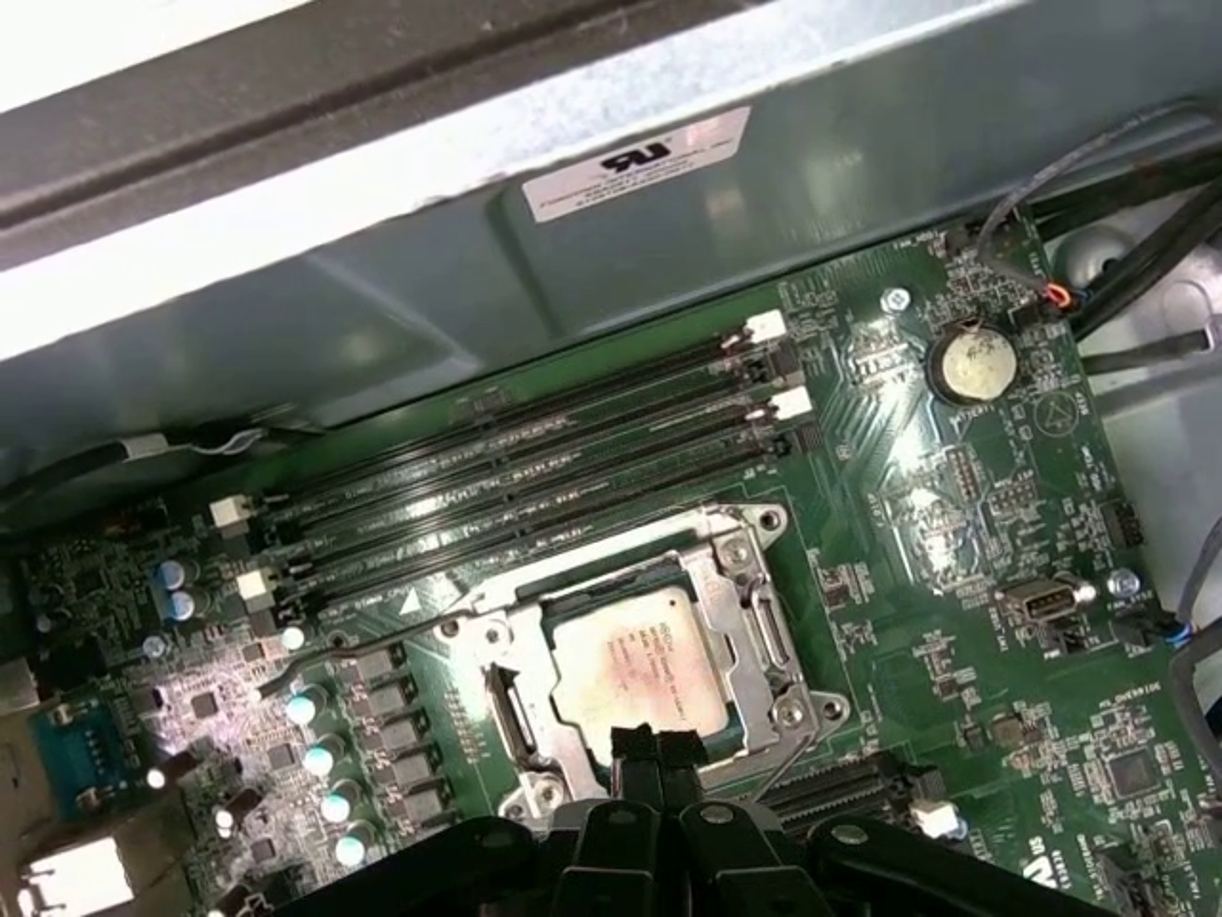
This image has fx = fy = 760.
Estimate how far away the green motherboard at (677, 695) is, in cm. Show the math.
True span: about 28.3 cm
Endpoints: (184, 852), (1138, 550)
Span in the image = sqrt((1138 - 184)^2 + (852 - 550)^2) = 1001 px
Distance = focal length * true span / span in the image = 760 * 28.3 / 1001 = 21.5 cm
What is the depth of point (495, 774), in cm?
21.2
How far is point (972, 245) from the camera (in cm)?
20.7
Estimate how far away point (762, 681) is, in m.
0.20
